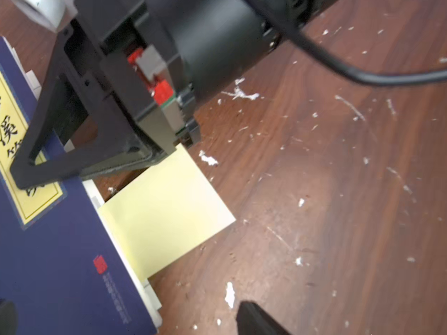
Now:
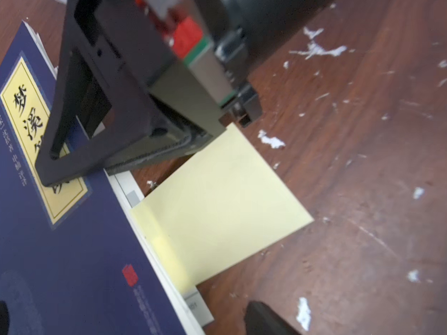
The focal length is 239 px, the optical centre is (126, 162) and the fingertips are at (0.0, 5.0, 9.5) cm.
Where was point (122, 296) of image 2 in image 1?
[92, 283]
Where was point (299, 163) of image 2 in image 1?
[228, 178]
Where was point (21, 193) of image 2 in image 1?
out of view
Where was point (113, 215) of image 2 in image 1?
[86, 215]
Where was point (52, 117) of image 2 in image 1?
[32, 127]
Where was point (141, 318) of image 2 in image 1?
[109, 299]
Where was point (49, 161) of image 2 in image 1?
[26, 166]
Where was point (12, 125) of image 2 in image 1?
out of view
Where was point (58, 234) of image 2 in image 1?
[29, 233]
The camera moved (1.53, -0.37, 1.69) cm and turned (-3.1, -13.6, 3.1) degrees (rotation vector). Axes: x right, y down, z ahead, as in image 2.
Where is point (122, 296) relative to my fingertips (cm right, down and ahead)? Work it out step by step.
Match in image 1: (92, 283)
Lens distortion: small
With the camera's turn undone = (92, 283) rotated by (3.1, 13.6, -3.1) degrees = (155, 267)
Parallax in x = 155 - 122 = 33 px
Pixels from centre = 155 - 126 = 29 px
Depth = (focal length * move right - pixels from centre * move ahead) / parallax = (239 * 1.53 - 29 * 1.69) / 33 = (365.67 - 49.01) / 33 = 316.66 / 33 = 9.6 cm
Right of the camera ~ -0.1 cm
Down from the camera ~ 5.0 cm
From the fingertips = (right, down, depth) - fingertips = (-0.1, 5.0, 9.6) - (0.0, 5.0, 9.5) = (-0.1, 0.0, 0.1) cm
Between the fingers? yes
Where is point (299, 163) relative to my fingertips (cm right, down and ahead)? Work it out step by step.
Match in image 1: (228, 178)
Lens distortion: small
With the camera's turn undone = (228, 178) rotated by (3.1, 13.6, -3.1) degrees = (304, 158)
Parallax in x = 304 - 299 = 5 px, too small to triangulate
Depth ~ 12.7 cm
Right of the camera = (x - centre x) * depth / focal length = (299 - 126) * 12.7 / 239 = 9.2 cm
Down from the camera = (y - centre y) * depth / focal length = (163 - 162) * 12.7 / 239 = 0.1 cm
From the fingertips = (right, down, depth) - fingertips = (9.2, 0.1, 12.7) - (0.0, 5.0, 9.5) = (9.2, -4.9, 3.2) cm
Between the fingers? no
